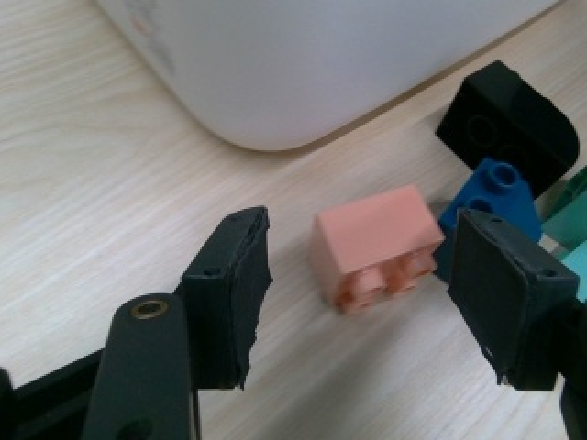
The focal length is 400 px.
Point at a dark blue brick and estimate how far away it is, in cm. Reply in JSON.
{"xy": [490, 193], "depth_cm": 10.8}
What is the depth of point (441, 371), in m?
0.124
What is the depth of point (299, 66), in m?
0.110
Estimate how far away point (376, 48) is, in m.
0.121
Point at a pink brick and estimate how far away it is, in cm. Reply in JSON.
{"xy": [378, 246], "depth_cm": 9.1}
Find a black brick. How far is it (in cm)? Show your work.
Pixel: (507, 125)
Edges: (459, 92), (560, 176)
Size in pixels = sqrt((560 - 459)^2 + (176 - 92)^2) = 131 px
True size: about 4.6 cm
Distance = focal length * true size / size in pixels = 400 * 4.6 / 131 = 14.0 cm
